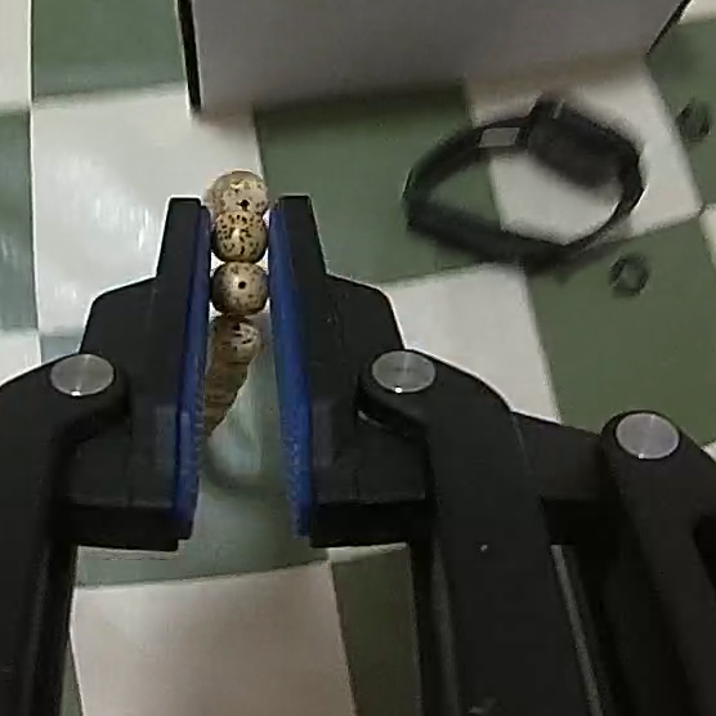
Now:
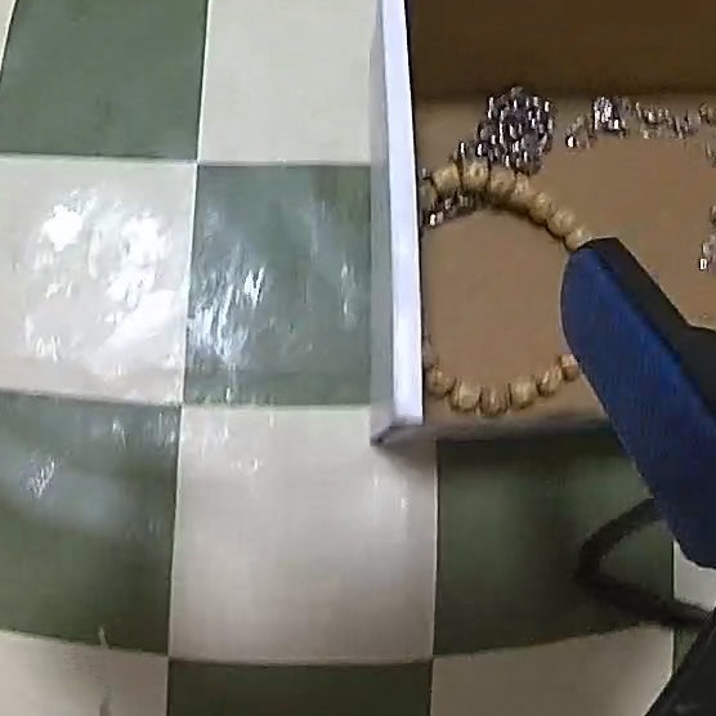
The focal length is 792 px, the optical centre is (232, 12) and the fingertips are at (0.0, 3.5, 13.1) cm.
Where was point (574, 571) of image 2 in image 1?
[404, 212]
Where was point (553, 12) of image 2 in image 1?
out of view
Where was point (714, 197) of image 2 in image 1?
out of view
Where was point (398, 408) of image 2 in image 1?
out of view
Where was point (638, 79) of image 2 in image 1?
out of view
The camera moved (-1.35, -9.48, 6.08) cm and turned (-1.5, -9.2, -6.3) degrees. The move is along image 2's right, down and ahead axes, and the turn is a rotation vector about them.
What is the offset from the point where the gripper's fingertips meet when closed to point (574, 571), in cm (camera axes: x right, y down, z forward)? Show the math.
Match in image 1: (404, 212)
Lens distortion: too large to triangulate
Estimated depth ≈ 16.8 cm
Right of the camera ≈ 9.7 cm
Down from the camera ≈ 15.9 cm
Offset = (right, down, depth) − fingertips = (9.7, 15.9, 16.8) − (0.0, 3.5, 13.1) = (9.7, 12.4, 3.7) cm
Would the fingertips close on that exact spot? no
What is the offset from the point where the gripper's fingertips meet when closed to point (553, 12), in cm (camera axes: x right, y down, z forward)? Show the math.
Match in image 1: out of view, so can't triangulate
Estimated depth ≈ 21.6 cm
Right of the camera ≈ 9.3 cm
Down from the camera ≈ 0.0 cm
Offset = (right, down, depth) − fingertips = (9.3, 0.0, 21.6) − (0.0, 3.5, 13.1) = (9.3, -3.5, 8.5) cm
Would the fingertips close on that exact spot? no
